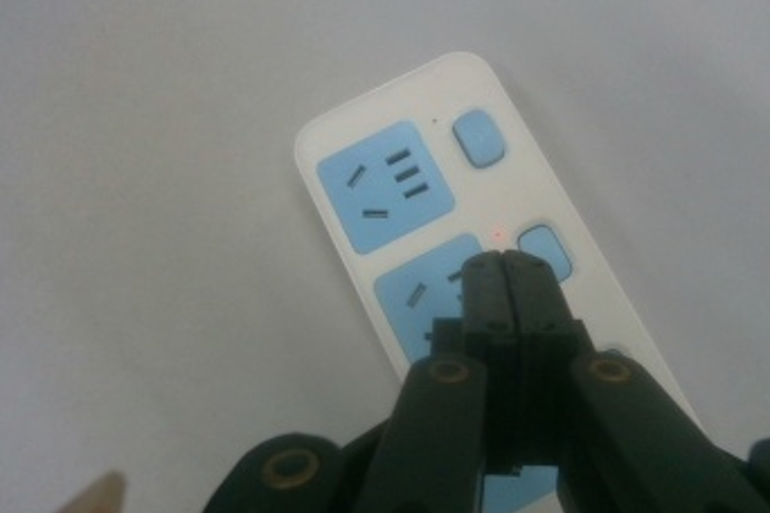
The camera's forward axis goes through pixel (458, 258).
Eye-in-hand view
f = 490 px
- Write the position of the end socket relative to the camera as x, y, z, in centimeters, using the axes x right, y down, z forward.
= (-2.3, -2.3, 15.3)
- Please provide the camera-relative position of the tiny red light as an (x, y, z) triple in centimeters, using the convention x right, y down, z forward.
= (1.2, -0.8, 14.9)
